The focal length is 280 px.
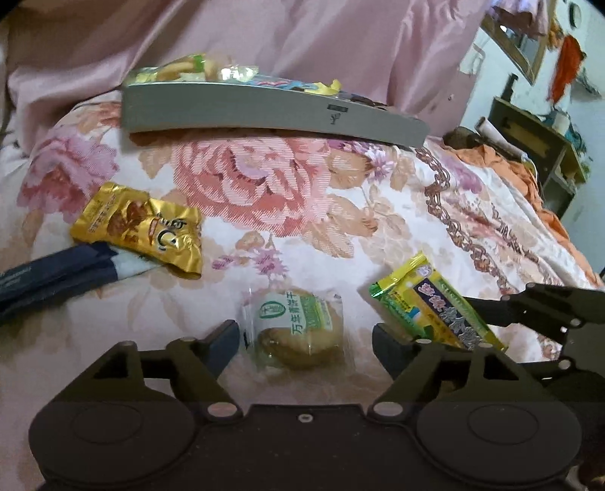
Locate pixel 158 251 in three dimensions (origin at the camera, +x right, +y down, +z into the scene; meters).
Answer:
(-0.095, -0.006, 0.166)

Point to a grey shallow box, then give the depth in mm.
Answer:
[264,110], 196 mm

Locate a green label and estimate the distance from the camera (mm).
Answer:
(308,312), 147 mm

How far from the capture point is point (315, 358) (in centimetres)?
13.9

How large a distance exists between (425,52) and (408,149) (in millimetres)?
442

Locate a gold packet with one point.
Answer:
(139, 226)

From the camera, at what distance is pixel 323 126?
234mm

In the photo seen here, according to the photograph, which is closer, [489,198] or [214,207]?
[214,207]

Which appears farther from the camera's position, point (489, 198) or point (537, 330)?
point (489, 198)

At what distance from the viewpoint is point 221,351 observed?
0.371 feet

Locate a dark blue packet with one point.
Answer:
(56, 272)

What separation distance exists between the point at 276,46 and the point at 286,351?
0.488m

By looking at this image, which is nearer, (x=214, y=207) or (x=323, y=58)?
(x=214, y=207)

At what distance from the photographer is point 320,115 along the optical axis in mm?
223

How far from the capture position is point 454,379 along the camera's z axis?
7.5cm

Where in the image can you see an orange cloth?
[507, 166]

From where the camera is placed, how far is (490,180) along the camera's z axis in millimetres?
570

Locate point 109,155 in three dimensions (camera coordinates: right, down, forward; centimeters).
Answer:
(-15.3, -8.3, 17.1)

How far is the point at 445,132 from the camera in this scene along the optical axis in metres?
0.856

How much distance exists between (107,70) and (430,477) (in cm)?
43.0

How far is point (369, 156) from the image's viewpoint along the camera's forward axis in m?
0.274

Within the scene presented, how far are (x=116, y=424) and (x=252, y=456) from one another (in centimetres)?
3.2
